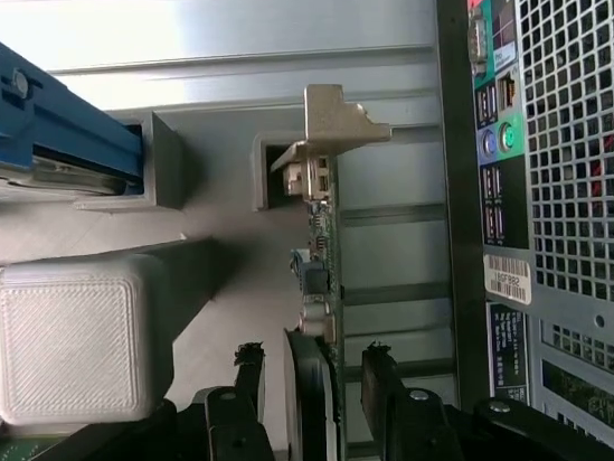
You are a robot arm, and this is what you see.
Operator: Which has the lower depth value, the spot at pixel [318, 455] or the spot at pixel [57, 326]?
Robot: spot at pixel [57, 326]
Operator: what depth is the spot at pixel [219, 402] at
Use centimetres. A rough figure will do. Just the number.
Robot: 10
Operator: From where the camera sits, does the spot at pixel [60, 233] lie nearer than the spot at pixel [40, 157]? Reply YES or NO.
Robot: NO
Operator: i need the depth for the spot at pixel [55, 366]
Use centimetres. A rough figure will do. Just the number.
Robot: 7
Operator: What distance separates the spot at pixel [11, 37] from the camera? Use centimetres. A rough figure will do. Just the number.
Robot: 21
